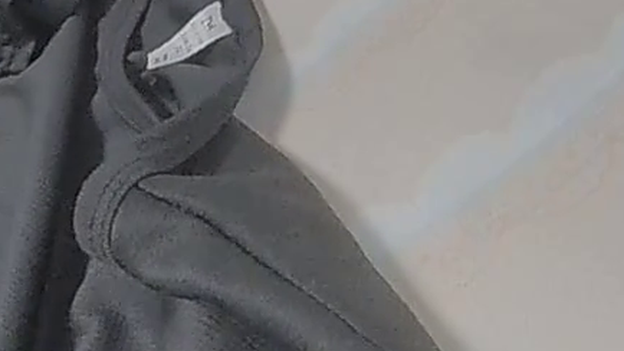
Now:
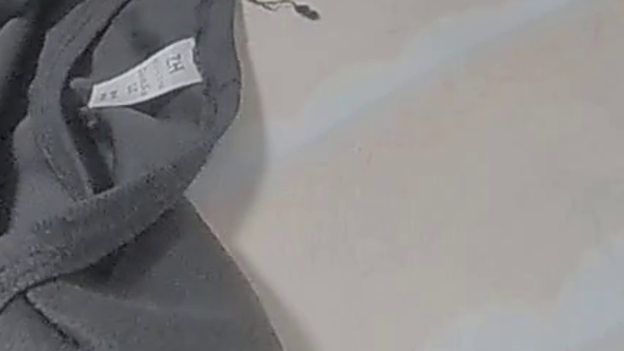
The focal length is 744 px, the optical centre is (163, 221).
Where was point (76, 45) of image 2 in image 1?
[126, 27]
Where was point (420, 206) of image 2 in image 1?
[407, 85]
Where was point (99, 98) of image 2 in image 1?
[154, 62]
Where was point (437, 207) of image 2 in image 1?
[419, 83]
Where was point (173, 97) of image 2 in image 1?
[211, 48]
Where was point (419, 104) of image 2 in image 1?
[397, 14]
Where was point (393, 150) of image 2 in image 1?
[382, 51]
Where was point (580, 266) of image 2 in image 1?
[523, 99]
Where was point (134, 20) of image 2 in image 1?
out of view
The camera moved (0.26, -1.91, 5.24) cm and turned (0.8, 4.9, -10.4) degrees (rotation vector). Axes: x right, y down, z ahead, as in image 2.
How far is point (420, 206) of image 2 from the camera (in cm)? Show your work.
Match in image 1: (407, 85)
Lens distortion: too large to triangulate
Depth by eye ≈ 14.1 cm
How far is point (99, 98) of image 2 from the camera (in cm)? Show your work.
Match in image 1: (154, 62)
Lens distortion: small
With the camera's turn undone = (154, 62) rotated by (-0.8, -4.9, 10.4) degrees = (119, 68)
Parallax in y = 68 - 98 = -30 px
Pixels from centre = 68 - 221 = -153 px
Depth = (focal length × move down - pixels from centre × move ahead) / parallax = (744 × (-1.91) - (-153) × 5.24) / (-30) = (-1421.04 - (-801.72)) / (-30) = -619.32 / (-30) = 20.6 cm
